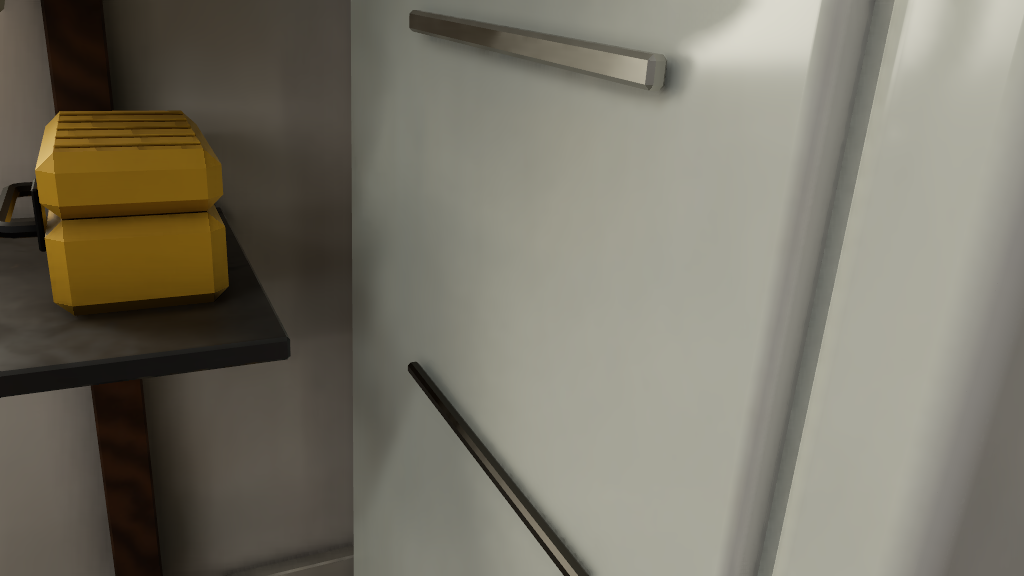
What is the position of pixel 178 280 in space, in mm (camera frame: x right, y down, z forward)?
(-206, -5, 510)

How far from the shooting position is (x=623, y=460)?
1.103 feet

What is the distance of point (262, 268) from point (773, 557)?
0.604 metres

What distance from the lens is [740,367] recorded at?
266 mm

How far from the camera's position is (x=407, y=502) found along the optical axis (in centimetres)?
62.2

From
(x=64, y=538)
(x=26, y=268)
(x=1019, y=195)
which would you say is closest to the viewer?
(x=1019, y=195)

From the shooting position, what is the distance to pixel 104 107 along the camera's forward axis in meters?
0.630

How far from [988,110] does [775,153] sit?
0.217 feet

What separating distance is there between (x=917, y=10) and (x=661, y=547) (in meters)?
0.209

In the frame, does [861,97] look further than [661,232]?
No

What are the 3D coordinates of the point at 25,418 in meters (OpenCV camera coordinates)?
(-0.431, 0.116, 0.731)

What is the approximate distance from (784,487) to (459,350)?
25.4cm

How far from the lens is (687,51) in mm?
274

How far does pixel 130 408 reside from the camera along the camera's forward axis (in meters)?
0.718

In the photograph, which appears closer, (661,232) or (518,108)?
(661,232)

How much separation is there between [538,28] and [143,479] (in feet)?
1.930

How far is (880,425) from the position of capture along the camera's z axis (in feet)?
0.715

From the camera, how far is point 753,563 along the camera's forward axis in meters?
0.287

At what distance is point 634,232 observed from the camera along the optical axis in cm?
31.3

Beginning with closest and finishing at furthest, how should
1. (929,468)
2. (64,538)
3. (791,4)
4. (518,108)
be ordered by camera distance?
(929,468)
(791,4)
(518,108)
(64,538)

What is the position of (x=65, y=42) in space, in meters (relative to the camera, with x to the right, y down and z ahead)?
(-0.327, -0.180, 0.604)

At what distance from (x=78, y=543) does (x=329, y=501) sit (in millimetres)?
242
